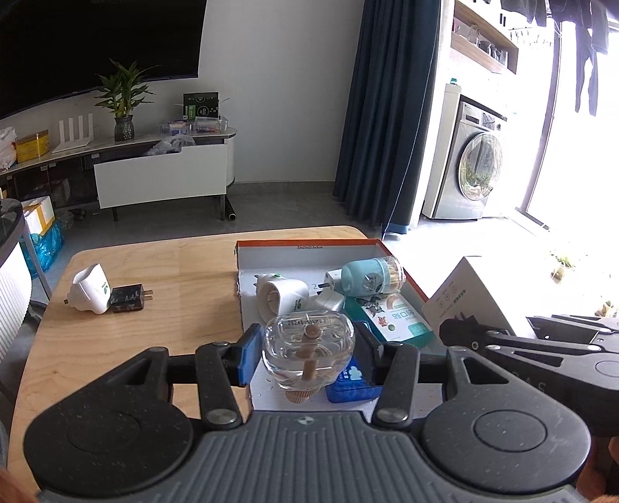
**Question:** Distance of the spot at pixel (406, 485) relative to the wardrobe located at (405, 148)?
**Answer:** not in this picture

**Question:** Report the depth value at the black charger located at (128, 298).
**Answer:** 316 mm

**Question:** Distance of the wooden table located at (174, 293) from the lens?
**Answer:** 366 mm

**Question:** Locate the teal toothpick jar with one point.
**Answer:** (371, 277)

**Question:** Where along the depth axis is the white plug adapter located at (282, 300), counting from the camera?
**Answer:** 311 mm

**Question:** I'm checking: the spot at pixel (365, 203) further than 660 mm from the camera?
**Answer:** yes

